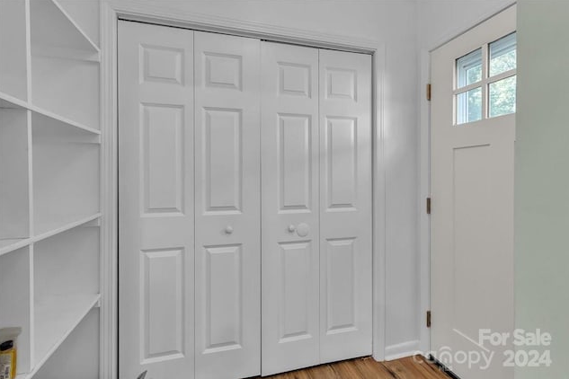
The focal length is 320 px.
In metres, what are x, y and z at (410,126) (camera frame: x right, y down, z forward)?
(0.79, -0.40, 2.03)

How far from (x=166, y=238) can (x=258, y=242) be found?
481mm

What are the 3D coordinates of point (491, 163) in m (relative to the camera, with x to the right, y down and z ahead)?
(1.01, -0.13, 1.57)

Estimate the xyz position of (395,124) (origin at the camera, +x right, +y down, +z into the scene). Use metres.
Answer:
(0.69, -0.41, 2.00)

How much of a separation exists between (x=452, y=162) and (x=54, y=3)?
1.91 m

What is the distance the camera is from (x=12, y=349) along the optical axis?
84 cm

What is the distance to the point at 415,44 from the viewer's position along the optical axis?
2038 mm

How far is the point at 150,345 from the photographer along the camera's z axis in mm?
1627

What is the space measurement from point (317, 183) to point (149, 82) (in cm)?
104

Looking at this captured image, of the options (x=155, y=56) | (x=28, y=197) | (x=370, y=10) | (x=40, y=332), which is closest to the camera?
(x=28, y=197)

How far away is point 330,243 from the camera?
6.34 feet

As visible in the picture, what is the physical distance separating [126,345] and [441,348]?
1.75 metres

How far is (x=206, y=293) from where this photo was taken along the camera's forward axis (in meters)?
1.71

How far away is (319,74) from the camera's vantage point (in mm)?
1879

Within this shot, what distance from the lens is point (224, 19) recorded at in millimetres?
1668

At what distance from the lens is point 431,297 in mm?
1976

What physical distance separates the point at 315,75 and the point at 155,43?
2.85ft

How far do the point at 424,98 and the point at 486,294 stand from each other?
1.16 metres

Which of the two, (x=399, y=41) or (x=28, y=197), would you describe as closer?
(x=28, y=197)

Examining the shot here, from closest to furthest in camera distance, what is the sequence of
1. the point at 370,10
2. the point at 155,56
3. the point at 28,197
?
the point at 28,197 → the point at 155,56 → the point at 370,10

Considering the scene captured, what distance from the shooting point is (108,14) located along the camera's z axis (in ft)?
4.94

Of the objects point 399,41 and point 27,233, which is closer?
point 27,233
